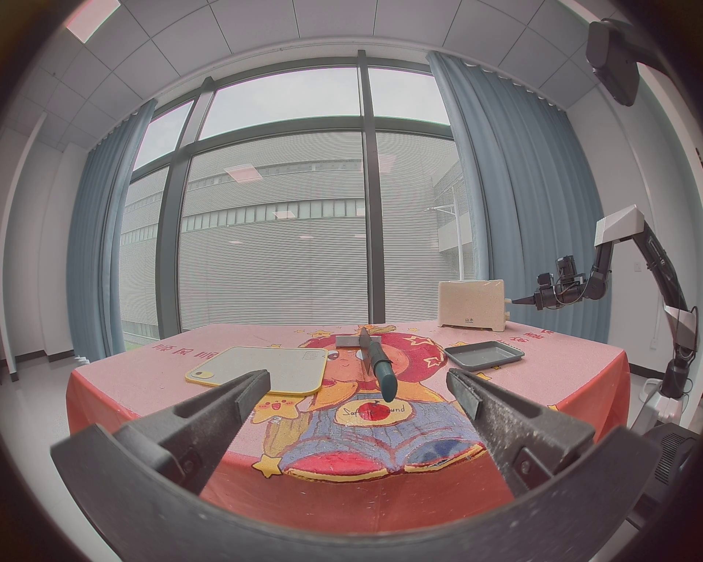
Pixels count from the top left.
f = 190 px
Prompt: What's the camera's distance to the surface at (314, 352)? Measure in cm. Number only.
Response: 42.1

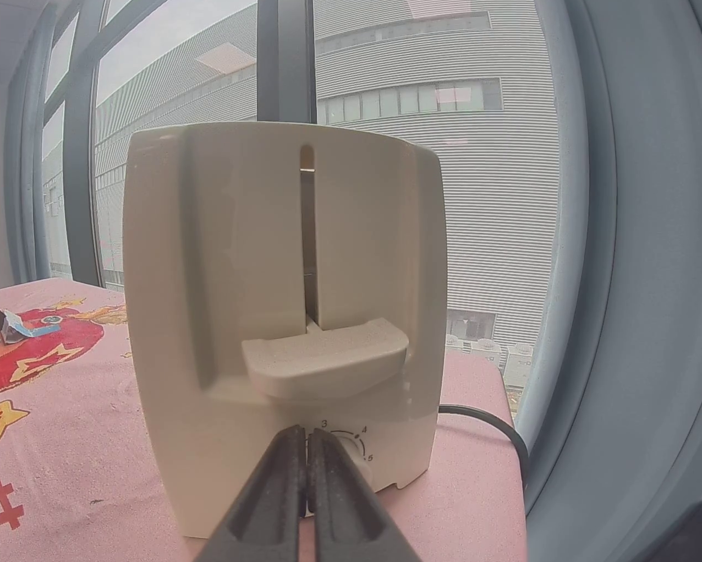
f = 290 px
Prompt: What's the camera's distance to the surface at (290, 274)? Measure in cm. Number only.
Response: 8.6

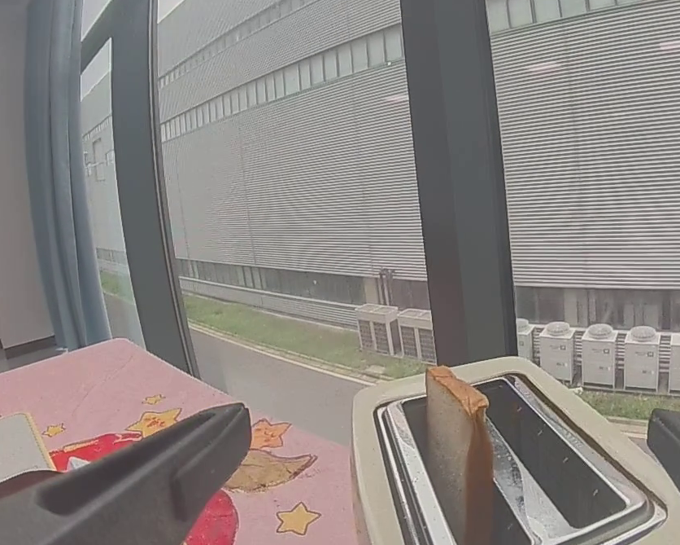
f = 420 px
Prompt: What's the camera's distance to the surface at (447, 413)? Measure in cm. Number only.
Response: 19.8

